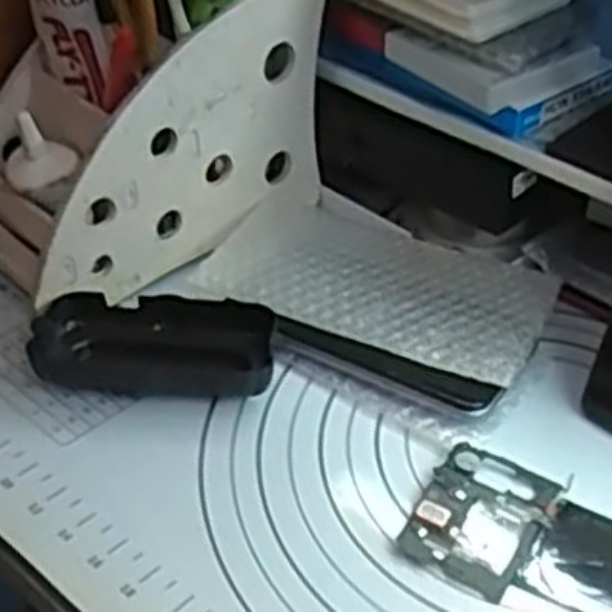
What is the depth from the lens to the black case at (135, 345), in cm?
46.8
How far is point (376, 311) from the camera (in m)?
0.49
